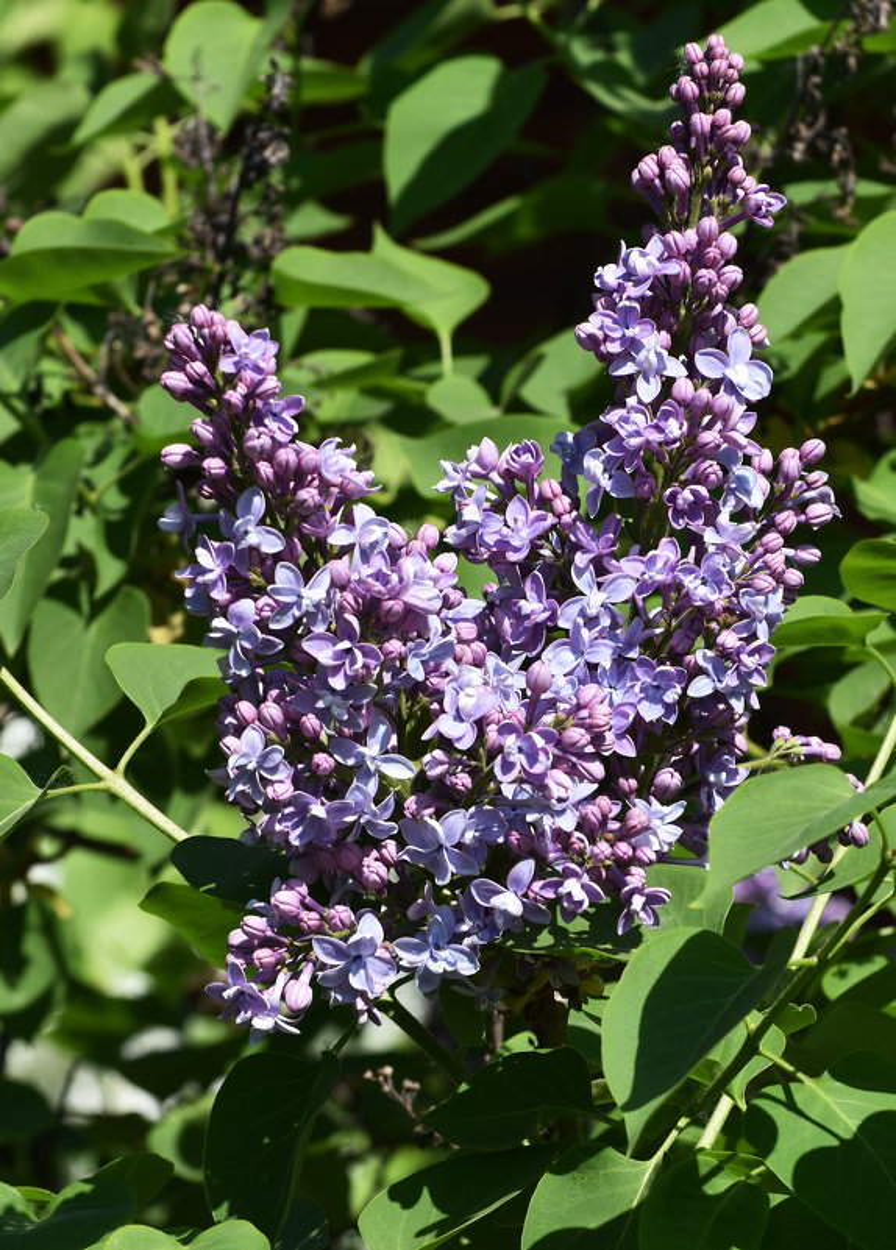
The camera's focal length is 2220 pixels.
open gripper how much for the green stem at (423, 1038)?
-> 0.004 meters
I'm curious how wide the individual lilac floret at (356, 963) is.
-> 0.018 meters
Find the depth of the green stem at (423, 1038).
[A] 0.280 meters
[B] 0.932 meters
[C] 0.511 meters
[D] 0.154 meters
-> [C] 0.511 meters
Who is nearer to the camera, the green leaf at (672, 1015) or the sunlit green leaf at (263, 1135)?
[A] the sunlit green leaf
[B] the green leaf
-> [B] the green leaf
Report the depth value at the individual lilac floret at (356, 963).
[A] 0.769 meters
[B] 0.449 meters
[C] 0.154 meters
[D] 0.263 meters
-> [B] 0.449 meters
